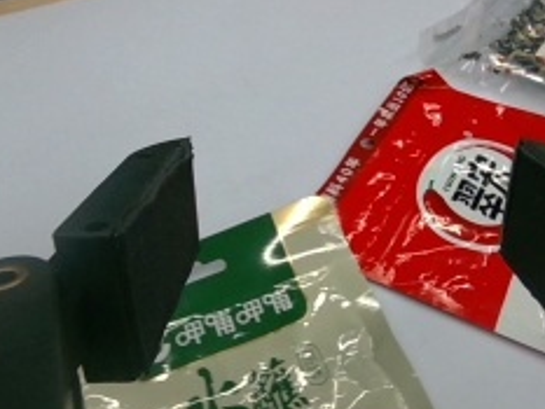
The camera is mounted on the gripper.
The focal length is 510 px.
1. please estimate depth for the point at (457, 195)
I need it in millimetres.
255 millimetres.
2. From the camera, how far is the point at (143, 96) in millimetres?
330 millimetres.
3. Find the depth of the point at (127, 104). I need it in millimetres.
325 millimetres.
4. Distance, the point at (143, 96) to the point at (127, 104) in millimetres?
11 millimetres.
5. From the camera's point of view, how much farther is the point at (15, 122) than the point at (345, 349) in millimetres?
115 millimetres.
6. Given 600 millimetres, is the point at (340, 213) nearer the camera than that?
Yes.
7. What's the distance from my viewpoint to the point at (216, 248) in millimetres?
223 millimetres.
